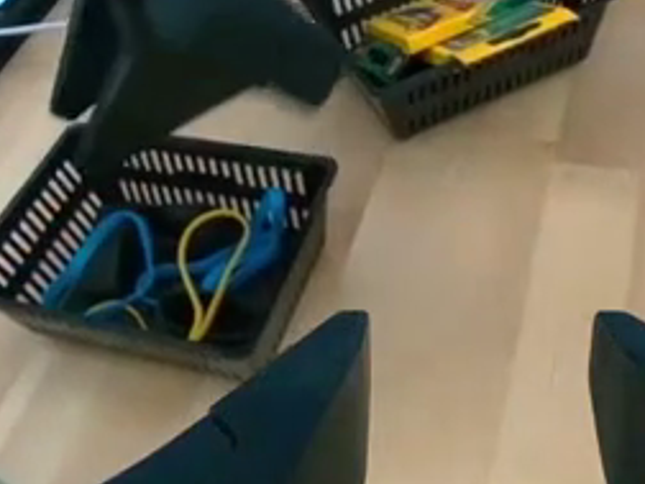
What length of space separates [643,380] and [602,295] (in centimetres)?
32.0

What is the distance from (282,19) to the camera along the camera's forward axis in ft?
0.82

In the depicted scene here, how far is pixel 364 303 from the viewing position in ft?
1.35

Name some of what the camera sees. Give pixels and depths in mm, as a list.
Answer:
- square basket (144, 252): 444 mm
- crayon boxes (461, 14): 461 mm

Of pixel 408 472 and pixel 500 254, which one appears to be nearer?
pixel 408 472

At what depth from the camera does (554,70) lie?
479 mm

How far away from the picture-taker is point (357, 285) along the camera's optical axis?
0.42 metres

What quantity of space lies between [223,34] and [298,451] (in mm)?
197

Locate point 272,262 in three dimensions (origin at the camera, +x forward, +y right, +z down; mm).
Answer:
(424, -24, 10)

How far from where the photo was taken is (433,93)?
44.7cm

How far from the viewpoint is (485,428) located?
359 mm

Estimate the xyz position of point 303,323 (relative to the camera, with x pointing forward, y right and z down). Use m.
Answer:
(0.411, -0.008, 0.040)

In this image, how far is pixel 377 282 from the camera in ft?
1.37

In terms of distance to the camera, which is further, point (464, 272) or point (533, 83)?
point (533, 83)

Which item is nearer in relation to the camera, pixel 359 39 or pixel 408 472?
pixel 408 472

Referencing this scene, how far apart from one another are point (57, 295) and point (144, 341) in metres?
0.08

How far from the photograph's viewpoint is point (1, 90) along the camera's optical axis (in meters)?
0.57

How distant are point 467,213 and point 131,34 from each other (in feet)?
0.69
